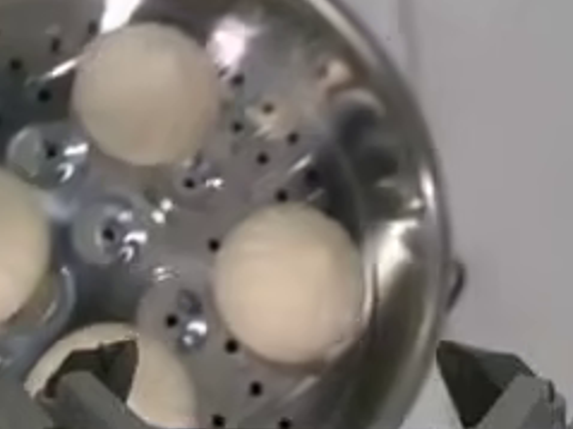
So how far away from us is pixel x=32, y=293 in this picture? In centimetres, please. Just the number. 35
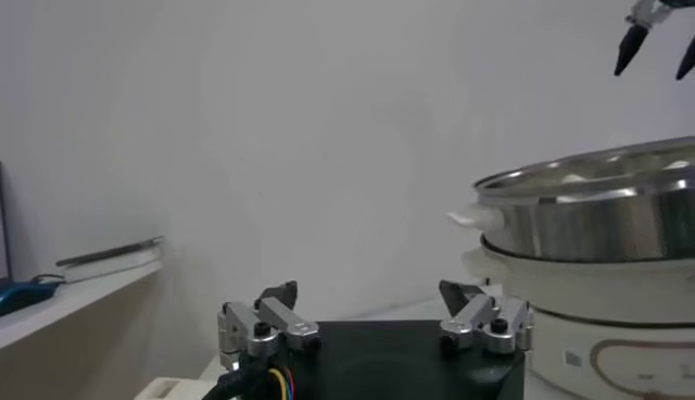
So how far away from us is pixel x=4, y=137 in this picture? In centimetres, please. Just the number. 64
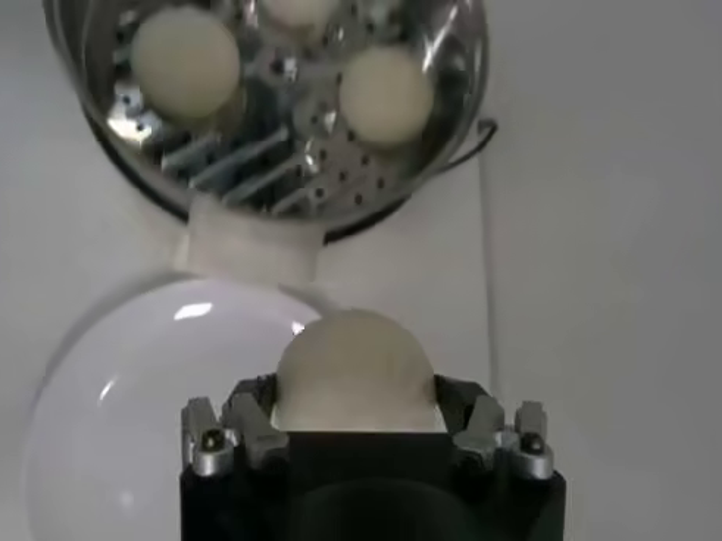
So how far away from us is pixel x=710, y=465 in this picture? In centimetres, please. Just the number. 34
